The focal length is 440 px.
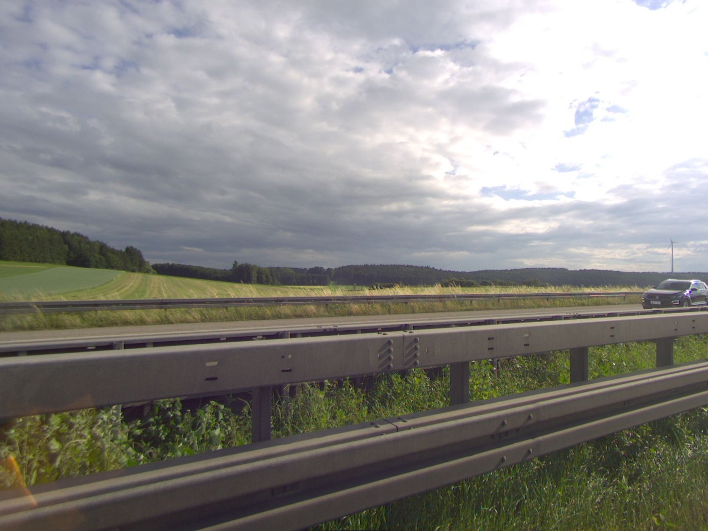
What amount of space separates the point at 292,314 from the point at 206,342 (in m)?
6.30

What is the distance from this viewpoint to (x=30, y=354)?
822 cm

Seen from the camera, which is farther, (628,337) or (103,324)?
(103,324)

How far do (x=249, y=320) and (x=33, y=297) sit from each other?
20.2ft

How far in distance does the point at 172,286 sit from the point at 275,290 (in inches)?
164

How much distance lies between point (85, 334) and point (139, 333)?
1.20 metres

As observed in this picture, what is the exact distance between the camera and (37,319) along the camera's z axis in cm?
1246

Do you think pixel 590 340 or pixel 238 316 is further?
pixel 238 316

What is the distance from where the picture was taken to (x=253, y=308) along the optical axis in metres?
15.8

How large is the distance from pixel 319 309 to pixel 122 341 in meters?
8.10

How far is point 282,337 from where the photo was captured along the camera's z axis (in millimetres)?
10497

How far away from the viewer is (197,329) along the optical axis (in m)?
11.6

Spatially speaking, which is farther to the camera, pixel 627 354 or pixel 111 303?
pixel 111 303

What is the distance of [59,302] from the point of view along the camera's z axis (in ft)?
42.4

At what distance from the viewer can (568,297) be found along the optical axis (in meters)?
25.3

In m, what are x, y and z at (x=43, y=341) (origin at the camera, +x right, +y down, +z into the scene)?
(-6.88, 1.61, 9.66)

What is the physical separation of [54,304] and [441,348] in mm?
11222

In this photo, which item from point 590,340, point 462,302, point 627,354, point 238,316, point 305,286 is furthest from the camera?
point 462,302

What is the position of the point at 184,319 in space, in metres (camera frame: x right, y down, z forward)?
(-5.50, 1.69, 14.19)

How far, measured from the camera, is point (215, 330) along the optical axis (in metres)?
11.6

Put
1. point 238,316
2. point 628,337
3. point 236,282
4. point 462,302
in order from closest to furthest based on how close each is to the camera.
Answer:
point 628,337 → point 238,316 → point 236,282 → point 462,302

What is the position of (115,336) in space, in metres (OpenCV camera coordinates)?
(-5.65, 1.61, 10.34)

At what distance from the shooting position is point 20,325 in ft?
39.7
